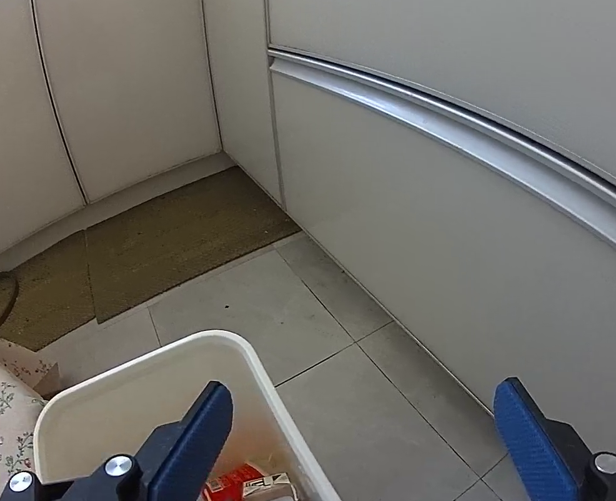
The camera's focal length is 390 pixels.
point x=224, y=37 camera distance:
717 mm.
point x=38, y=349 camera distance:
650 mm.
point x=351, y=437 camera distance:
489 mm.
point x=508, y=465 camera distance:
416 mm.
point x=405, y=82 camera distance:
332 mm.
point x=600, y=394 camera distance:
241 mm.
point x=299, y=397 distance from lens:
547 mm.
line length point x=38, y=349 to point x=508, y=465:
888 mm.
